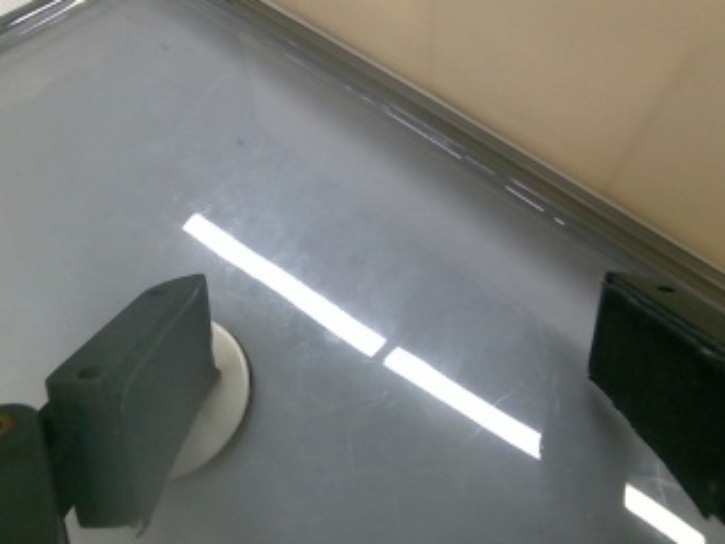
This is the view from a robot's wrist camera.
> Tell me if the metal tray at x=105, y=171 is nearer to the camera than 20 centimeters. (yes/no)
Yes.
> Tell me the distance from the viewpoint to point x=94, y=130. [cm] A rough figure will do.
15 centimeters.
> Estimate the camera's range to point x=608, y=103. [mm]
105 millimeters.
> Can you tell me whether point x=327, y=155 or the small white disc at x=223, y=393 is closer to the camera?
The small white disc at x=223, y=393.
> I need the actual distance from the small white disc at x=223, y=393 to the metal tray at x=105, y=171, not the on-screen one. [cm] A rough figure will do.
8 centimeters.
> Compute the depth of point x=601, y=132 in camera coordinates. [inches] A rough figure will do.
4 inches.
